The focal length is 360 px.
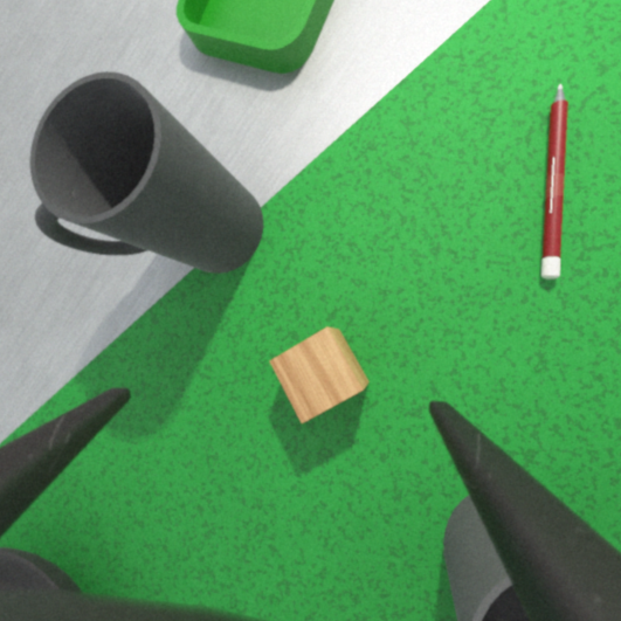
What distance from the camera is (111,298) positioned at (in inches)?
11.26

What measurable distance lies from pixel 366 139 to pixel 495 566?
0.247m

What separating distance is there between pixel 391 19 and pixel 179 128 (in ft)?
0.611

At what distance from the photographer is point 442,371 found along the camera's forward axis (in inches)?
8.69

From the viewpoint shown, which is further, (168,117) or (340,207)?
(340,207)

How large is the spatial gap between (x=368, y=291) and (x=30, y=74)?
367mm

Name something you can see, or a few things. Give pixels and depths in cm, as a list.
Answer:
- tray (257, 20): 27.2 cm
- mug (112, 158): 20.1 cm
- pen (554, 186): 20.6 cm
- block (319, 373): 19.9 cm

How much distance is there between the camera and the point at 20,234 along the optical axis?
0.315 m

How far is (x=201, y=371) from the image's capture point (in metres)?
0.261

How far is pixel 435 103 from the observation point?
236mm

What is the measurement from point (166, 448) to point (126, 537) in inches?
2.85

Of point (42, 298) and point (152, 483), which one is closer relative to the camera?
point (152, 483)

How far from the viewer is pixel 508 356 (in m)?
0.212

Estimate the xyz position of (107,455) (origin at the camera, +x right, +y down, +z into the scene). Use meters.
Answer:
(-0.155, 0.111, 0.274)

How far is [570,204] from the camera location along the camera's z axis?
0.211 meters

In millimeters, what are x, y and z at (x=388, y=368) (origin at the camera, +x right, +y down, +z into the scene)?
(51, 38, 229)

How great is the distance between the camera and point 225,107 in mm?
276

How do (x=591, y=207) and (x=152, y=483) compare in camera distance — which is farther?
(x=152, y=483)
